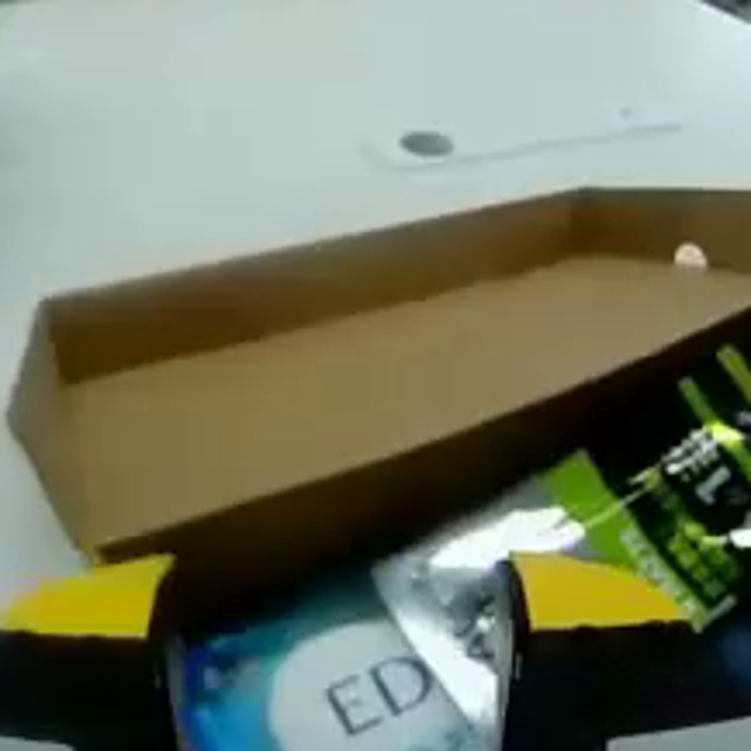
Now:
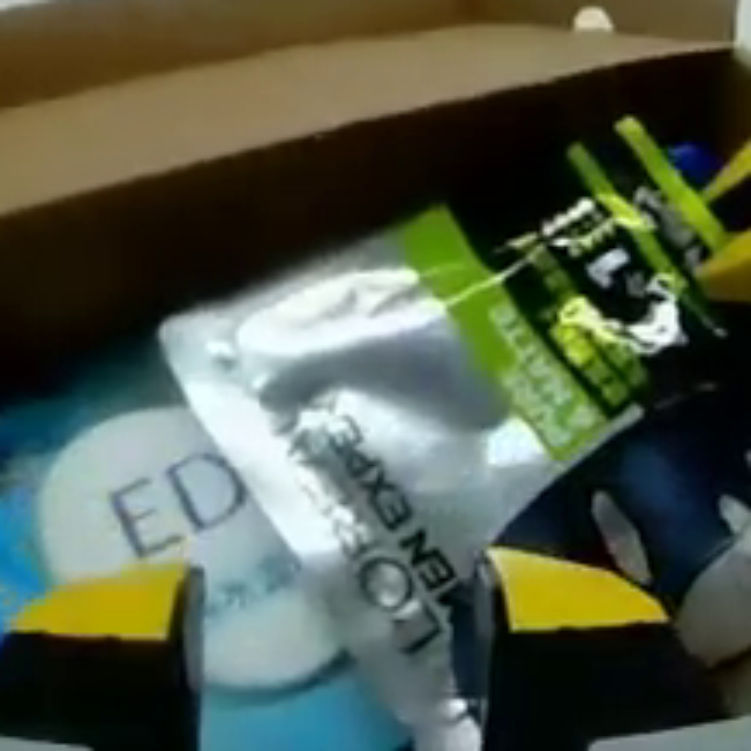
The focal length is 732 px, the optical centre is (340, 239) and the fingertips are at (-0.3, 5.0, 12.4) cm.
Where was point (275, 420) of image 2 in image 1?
[457, 626]
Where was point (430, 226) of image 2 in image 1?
[572, 468]
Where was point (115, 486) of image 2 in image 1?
[330, 683]
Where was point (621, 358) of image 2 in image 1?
[720, 561]
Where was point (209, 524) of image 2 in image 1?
[404, 708]
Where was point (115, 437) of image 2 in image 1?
[329, 646]
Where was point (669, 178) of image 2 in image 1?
out of view
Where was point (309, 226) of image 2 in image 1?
[478, 471]
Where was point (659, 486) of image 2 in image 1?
[747, 655]
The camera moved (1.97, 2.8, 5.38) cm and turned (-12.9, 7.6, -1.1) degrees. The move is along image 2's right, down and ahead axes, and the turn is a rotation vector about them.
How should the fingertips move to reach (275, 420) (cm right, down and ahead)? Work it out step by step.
Match in image 1: (457, 626)
Lens distortion: too large to triangulate
Depth by eye ≈ 16.1 cm
Right of the camera = (x - centre x) · depth / focal length = (275 - 340) · 16.1 / 732 = -1.4 cm
Down from the camera = (y - centre y) · depth / focal length = (420 - 239) · 16.1 / 732 = 4.0 cm
From the fingertips = (right, down, depth) - fingertips = (-1.4, 4.0, 16.1) - (-0.3, 5.0, 12.4) = (-1.1, -1.0, 3.7) cm
Is that point where the fingertips would close? no
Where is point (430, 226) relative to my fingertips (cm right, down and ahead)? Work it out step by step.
Match in image 1: (572, 468)
Lens distortion: too large to triangulate
Depth by eye ≈ 19.0 cm
Right of the camera = (x - centre x) · depth / focal length = (430 - 340) · 19.0 / 732 = 2.3 cm
Down from the camera = (y - centre y) · depth / focal length = (226 - 239) · 19.0 / 732 = -0.3 cm
From the fingertips = (right, down, depth) - fingertips = (2.3, -0.3, 19.0) - (-0.3, 5.0, 12.4) = (2.6, -5.3, 6.6) cm
Is that point where the fingertips would close? no
